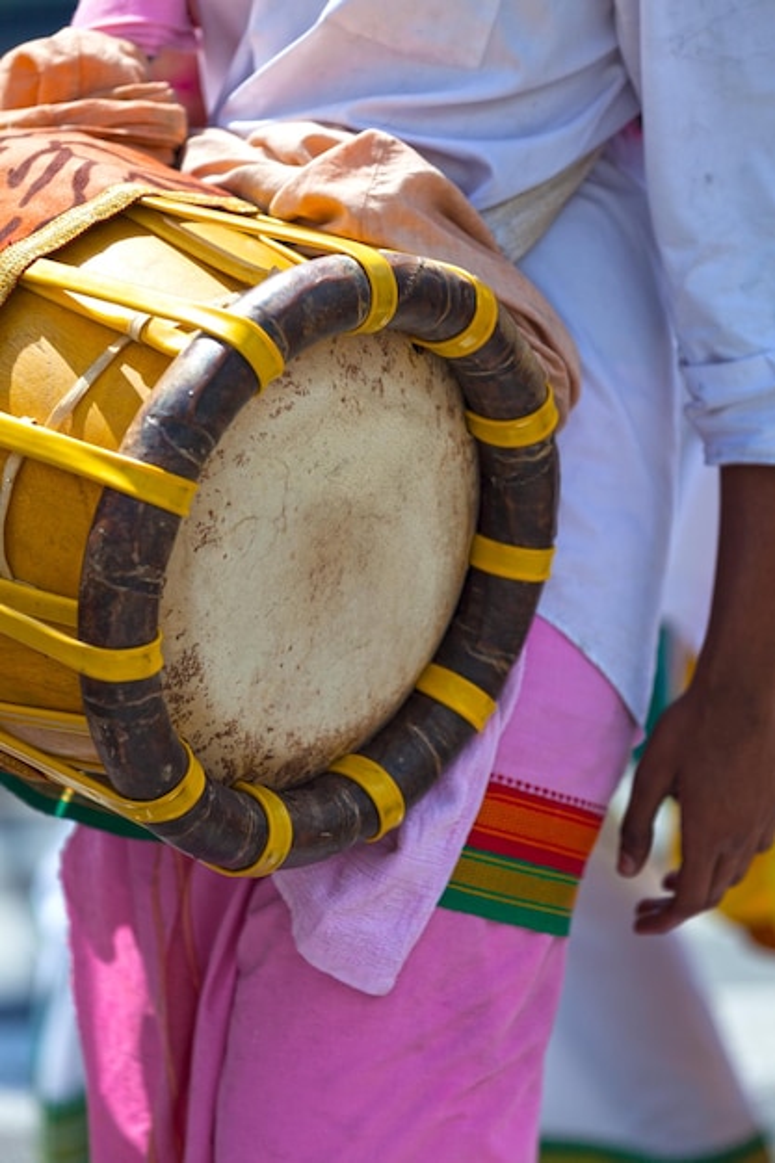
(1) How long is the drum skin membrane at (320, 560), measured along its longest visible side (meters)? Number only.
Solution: 0.26
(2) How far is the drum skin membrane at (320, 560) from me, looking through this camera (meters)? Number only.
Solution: 1.53
